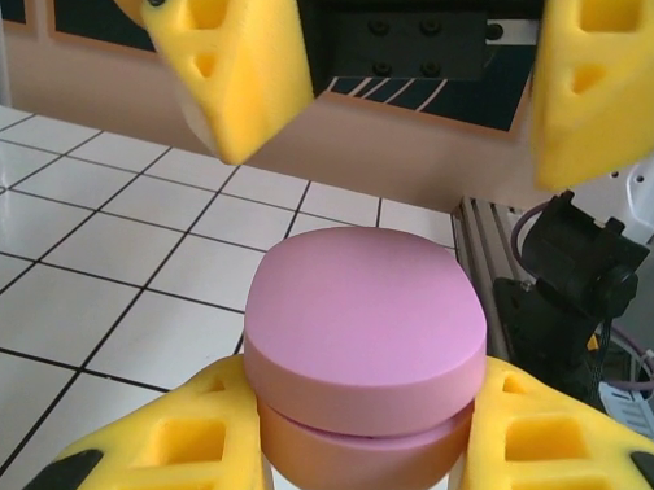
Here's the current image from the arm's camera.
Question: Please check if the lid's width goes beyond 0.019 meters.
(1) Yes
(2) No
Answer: (1) Yes

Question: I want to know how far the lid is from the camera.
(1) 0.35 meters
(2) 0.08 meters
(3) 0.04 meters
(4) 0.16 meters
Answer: (2) 0.08 meters

